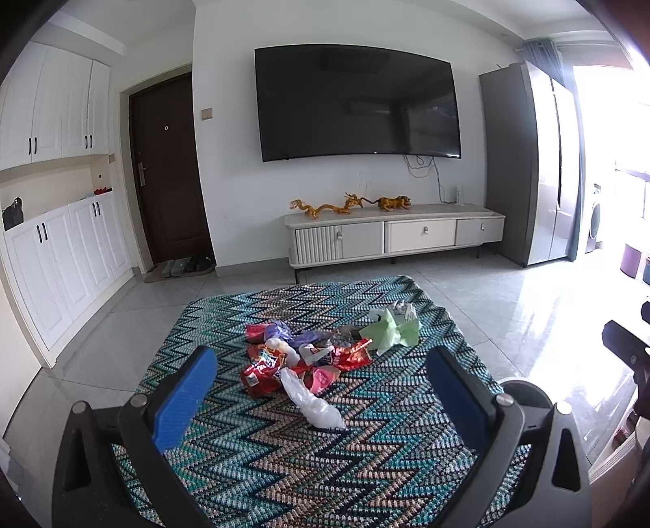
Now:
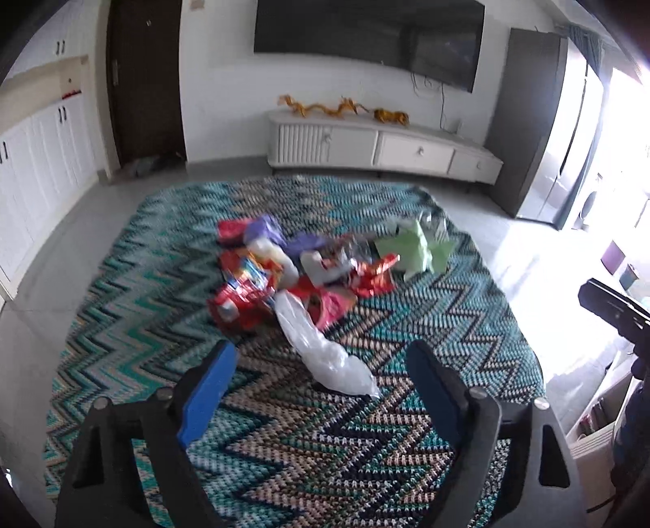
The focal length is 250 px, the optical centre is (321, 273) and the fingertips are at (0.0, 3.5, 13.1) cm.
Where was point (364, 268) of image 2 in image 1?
[341, 350]
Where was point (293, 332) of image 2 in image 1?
[292, 392]
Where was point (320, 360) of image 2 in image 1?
[309, 408]
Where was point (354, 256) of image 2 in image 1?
[335, 344]
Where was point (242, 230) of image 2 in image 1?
[263, 332]
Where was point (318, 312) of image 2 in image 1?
[311, 381]
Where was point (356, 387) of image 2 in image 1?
[331, 423]
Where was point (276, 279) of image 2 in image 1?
[281, 361]
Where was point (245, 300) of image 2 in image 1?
[262, 373]
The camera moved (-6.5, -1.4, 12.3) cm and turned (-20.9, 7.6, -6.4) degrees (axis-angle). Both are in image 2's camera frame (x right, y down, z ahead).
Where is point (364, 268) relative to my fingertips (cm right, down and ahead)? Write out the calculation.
In image 1: (341, 350)
Lens distortion: small
Corrected for the turn = (341, 350) rotated by (20.9, -7.6, 6.4) degrees = (304, 256)
Disparity in x = 304 - 364 = -60 px
Pixels from centre = 304 - 321 = -17 px
Depth = (focal length · move right - pixels from centre · move ahead) / disparity = (250 · (-6.5) - (-17) · 12.3) / (-60) = (-1625 - (-209.1)) / (-60) = -1415.9 / (-60) = 23.6 cm
Right of the camera = (x - centre x) · depth / focal length = (364 - 321) · 23.6 / 250 = 4.1 cm
Down from the camera = (y - centre y) · depth / focal length = (268 - 273) · 23.6 / 250 = -0.5 cm
From the fingertips = (right, down, depth) - fingertips = (4.1, -0.5, 23.6) - (0.0, 3.5, 13.1) = (4.1, -4.0, 10.5) cm
Is that point where the fingertips would close? no
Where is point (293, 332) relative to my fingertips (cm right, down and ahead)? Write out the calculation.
In image 1: (292, 392)
Lens distortion: too large to triangulate
Estimated depth ≈ 18.9 cm
Right of the camera ≈ -2.2 cm
Down from the camera ≈ 4.6 cm
From the fingertips = (right, down, depth) - fingertips = (-2.2, 4.6, 18.9) - (0.0, 3.5, 13.1) = (-2.2, 1.1, 5.8) cm
Is that point where the fingertips would close? no
